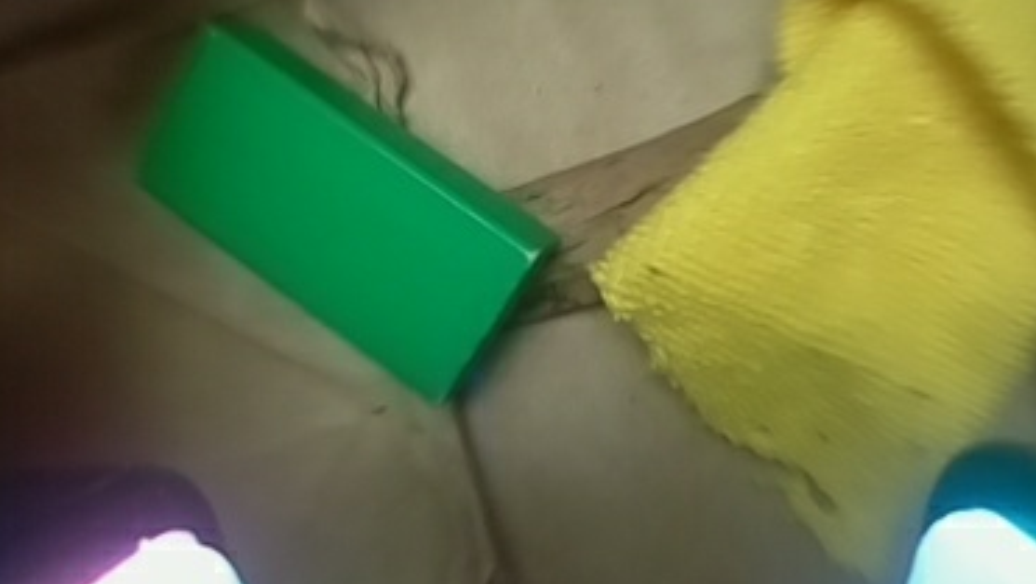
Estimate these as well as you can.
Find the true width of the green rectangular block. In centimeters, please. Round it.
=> 3
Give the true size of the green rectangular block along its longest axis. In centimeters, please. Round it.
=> 6
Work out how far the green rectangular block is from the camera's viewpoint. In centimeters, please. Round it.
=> 14
